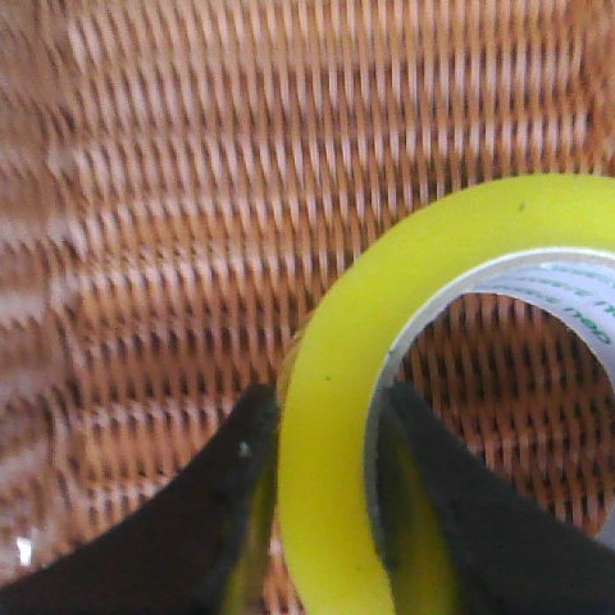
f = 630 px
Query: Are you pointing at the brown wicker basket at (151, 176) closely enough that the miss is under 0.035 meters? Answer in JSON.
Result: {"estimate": false}
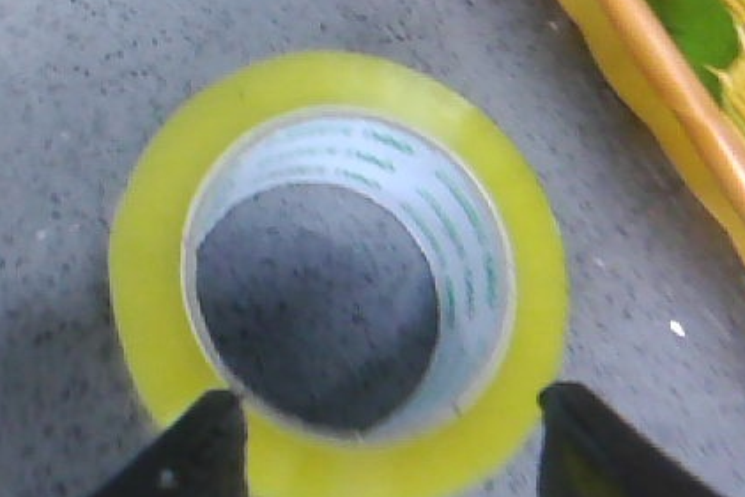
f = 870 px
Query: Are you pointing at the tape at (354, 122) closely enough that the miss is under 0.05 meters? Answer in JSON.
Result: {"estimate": true}
